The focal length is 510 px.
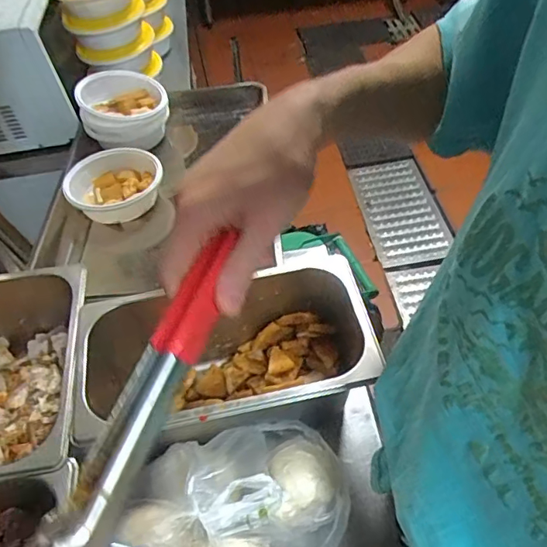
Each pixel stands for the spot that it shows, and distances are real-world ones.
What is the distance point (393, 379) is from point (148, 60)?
2.979 feet

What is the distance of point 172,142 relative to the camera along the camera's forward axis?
1.10m

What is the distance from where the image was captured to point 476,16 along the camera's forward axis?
0.34 metres

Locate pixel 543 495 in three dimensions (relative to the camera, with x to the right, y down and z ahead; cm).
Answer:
(15.1, 12.4, 28.6)

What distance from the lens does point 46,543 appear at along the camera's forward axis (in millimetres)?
279

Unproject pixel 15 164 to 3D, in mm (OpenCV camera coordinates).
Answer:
(-520, -220, 1033)

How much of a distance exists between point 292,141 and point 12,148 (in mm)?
892

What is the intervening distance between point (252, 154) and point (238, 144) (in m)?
0.01

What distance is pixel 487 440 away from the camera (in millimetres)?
316

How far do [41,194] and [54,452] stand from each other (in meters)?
0.79

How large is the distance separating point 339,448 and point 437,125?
0.39 meters

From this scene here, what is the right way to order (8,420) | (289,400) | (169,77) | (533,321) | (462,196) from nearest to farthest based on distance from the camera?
(533,321) → (289,400) → (8,420) → (169,77) → (462,196)

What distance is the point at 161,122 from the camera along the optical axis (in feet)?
3.17

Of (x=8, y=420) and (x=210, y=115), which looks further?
(x=210, y=115)

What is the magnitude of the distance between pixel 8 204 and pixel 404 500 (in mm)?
1061

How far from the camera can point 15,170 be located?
3.430 feet

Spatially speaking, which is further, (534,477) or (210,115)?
(210,115)

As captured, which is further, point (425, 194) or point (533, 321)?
point (425, 194)

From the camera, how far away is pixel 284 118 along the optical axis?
314 millimetres

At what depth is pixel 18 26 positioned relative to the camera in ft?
2.74

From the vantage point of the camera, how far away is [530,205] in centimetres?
26.1

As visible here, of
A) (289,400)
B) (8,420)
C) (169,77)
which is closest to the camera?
(289,400)

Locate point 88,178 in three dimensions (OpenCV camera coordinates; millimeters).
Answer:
(-339, -174, 938)
